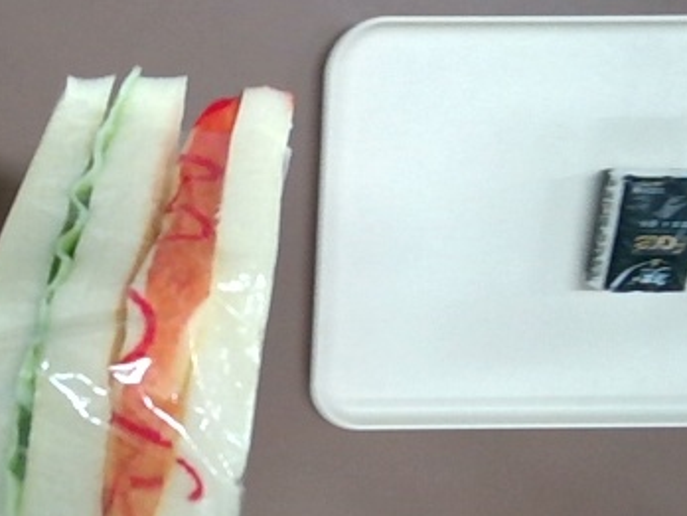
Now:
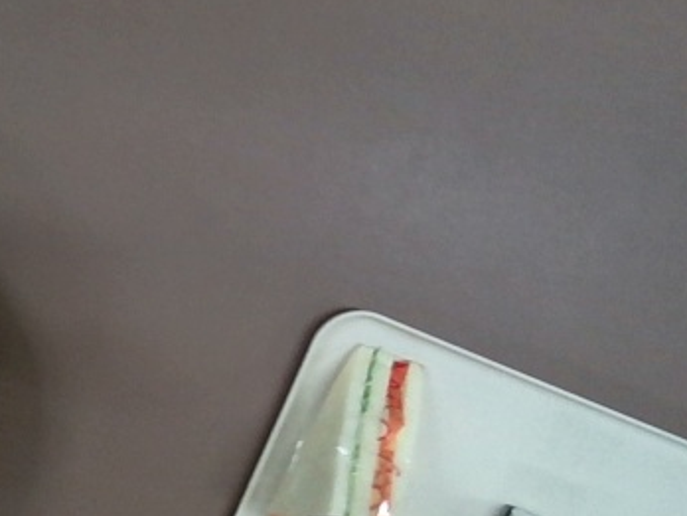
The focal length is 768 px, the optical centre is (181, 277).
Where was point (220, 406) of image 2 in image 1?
hidden
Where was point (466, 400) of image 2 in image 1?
[519, 73]
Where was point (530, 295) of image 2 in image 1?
out of view
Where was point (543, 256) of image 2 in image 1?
out of view
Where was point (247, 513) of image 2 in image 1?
[328, 286]
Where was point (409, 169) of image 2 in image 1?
out of view
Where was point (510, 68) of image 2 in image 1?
out of view
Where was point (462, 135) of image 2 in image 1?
out of view
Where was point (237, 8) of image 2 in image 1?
out of view
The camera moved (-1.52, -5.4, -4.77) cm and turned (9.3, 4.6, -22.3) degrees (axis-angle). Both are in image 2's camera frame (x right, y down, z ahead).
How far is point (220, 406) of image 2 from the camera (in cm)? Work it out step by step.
Match in image 1: hidden, so can't triangulate
Depth ~ 53.6 cm
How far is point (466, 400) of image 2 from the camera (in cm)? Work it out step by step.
Match in image 1: (519, 73)
Lens distortion: small
With the camera's turn undone = (519, 73) rotated by (-9.3, -4.6, 22.3) degrees = (470, 327)
Shift in y = 327 - 400 = -73 px
Pixels from centre = 327 - 277 = 50 px
Depth = (focal length * move down - pixels from centre * move ahead) / shift = (768 * (-5.4) - 50 * (-4.77)) / (-73) = (-4147.2 - (-238.5)) / (-73) = -3908.7 / (-73) = 53.5 cm
